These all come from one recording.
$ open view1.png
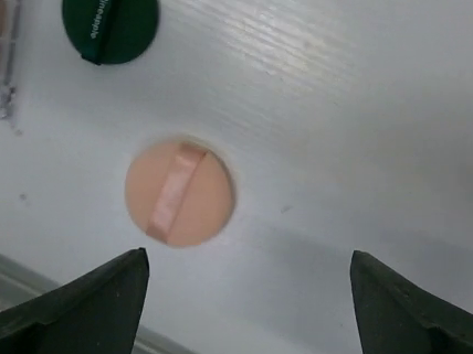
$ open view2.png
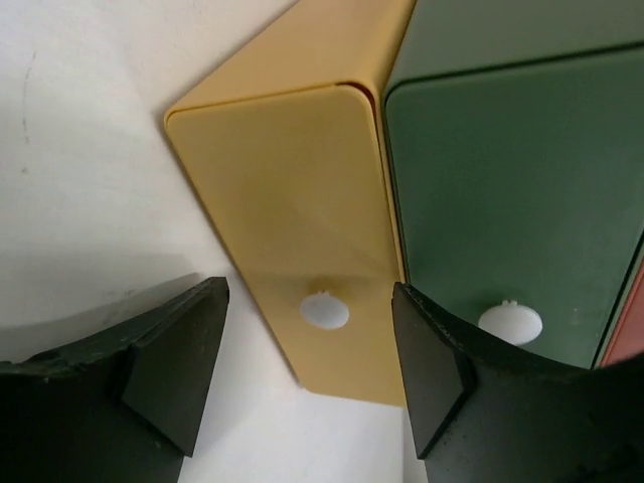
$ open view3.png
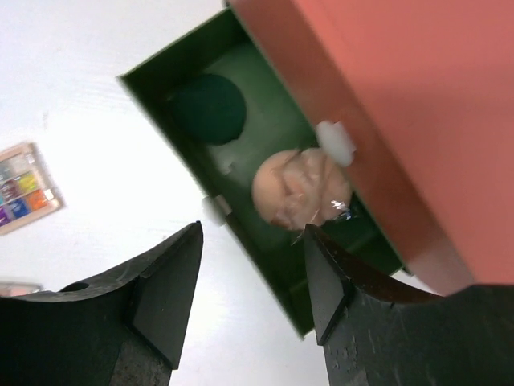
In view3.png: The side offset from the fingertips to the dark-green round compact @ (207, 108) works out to 1.4 inches to the left.
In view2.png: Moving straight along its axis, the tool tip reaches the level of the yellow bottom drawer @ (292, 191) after 0.7 inches.
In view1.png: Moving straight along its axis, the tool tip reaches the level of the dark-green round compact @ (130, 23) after 5.1 inches.
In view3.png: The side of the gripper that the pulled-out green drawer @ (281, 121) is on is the right.
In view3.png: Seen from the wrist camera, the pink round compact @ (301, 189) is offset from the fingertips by 1.2 inches to the right.
